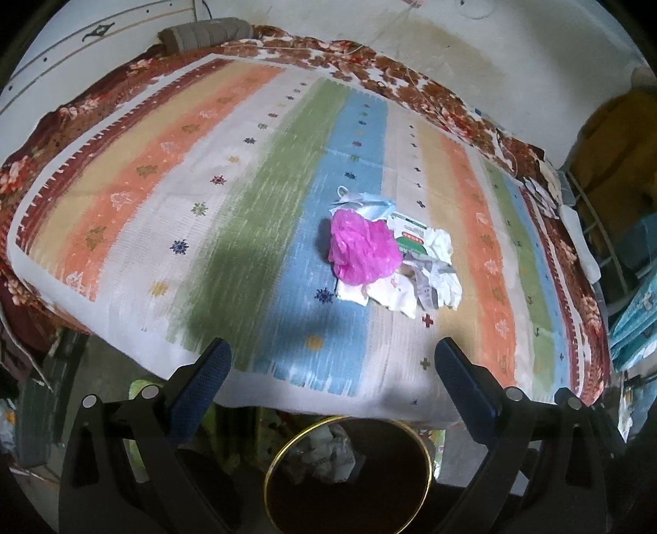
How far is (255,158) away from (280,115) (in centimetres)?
17.4

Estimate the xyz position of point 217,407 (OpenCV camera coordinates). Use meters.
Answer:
(-0.252, 0.300, 0.456)

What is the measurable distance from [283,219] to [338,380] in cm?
21.9

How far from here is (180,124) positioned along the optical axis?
14.33 inches

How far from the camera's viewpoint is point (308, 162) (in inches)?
16.03

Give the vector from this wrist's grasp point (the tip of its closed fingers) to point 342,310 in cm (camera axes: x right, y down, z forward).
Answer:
(1.2, 1.1, 16.7)

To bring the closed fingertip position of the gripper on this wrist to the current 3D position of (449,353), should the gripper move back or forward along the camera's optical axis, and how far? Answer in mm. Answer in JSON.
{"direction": "back", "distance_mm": 32}

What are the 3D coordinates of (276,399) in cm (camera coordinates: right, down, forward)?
(-6.1, 14.1, 24.9)

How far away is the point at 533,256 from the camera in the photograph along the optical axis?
0.552 meters

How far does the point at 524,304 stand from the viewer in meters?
0.437

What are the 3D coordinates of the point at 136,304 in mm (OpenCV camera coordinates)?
(-222, 38, 222)

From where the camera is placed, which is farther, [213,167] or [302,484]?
[302,484]

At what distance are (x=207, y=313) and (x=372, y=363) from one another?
194 millimetres

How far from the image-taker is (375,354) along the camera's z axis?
0.923ft

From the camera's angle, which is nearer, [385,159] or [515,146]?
[385,159]

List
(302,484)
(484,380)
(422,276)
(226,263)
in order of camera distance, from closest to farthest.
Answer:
1. (484,380)
2. (226,263)
3. (422,276)
4. (302,484)

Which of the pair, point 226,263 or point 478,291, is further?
point 478,291

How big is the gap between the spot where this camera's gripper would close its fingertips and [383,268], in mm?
150

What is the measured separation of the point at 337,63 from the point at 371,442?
116.9 centimetres

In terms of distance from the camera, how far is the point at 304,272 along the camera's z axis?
1.006ft

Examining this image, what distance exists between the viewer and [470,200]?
0.541m

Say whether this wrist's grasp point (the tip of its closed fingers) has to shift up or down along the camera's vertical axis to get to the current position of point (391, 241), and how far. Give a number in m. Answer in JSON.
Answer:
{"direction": "up", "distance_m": 0.070}

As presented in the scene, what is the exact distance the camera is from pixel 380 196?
1.210 feet

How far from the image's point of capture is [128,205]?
260 mm

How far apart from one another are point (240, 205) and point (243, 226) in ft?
0.119

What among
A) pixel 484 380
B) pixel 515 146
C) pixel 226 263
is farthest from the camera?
pixel 515 146

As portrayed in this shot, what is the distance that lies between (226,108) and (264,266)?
39.5 centimetres
